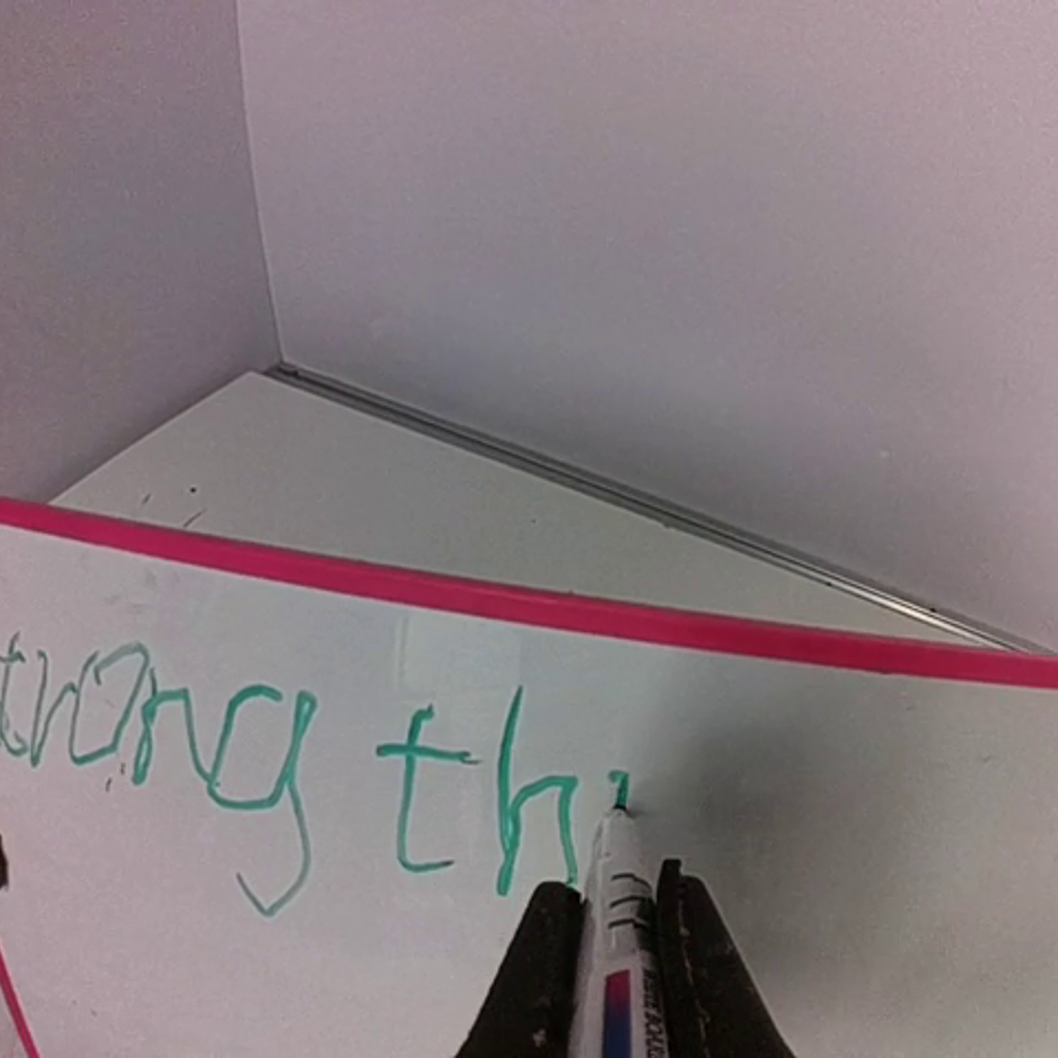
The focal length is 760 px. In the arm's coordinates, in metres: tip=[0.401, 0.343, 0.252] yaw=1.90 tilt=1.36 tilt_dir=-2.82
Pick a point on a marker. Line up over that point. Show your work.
Marker: at (618, 1019)
Going straight down, the gripper lands at: (631, 912)
Offset right in the image ≈ -0.003 m
Offset up in the image ≈ -0.021 m
Image right, in the arm's axes = (cos(yaw), sin(yaw)) = (cos(1.90), sin(1.90)) = (-0.323, 0.946)
Image up, in the arm's axes = (-sin(yaw), cos(yaw)) = (-0.946, -0.323)
Move = offset right × image right + offset up × image up = -0.003 × (-0.323, 0.946) + (-0.021) × (-0.946, -0.323) = (0.021, 0.004) m
Goal = tip + move = (0.401, 0.343) + (0.021, 0.004) = (0.422, 0.347) m
Length of the move = √(0.021² + 0.004²) = 0.021 m
Lined up before moving (within 0.02 m)? 0.021 ≥ 0.02, so no
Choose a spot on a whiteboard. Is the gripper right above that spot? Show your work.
Whiteboard: at (951, 843)
Going straight down, the gripper lands at: (631, 912)
Offset right in the image ≈ 0.067 m
Offset up in the image ≈ 0.025 m
Image right, in the arm's axes = (cos(yaw), sin(yaw)) = (cos(1.90), sin(1.90)) = (-0.323, 0.946)
Image up, in the arm's axes = (-sin(yaw), cos(yaw)) = (-0.946, -0.323)
Move = offset right × image right + offset up × image up = 0.067 × (-0.323, 0.946) + 0.025 × (-0.946, -0.323) = (-0.045, 0.055) m
Goal = tip + move = (0.401, 0.343) + (-0.045, 0.055) = (0.356, 0.398) m
Length of the move = √((-0.045)² + 0.055²) = 0.071 m
Lined up (within 0.02 m)? 0.071 ≥ 0.02, so no
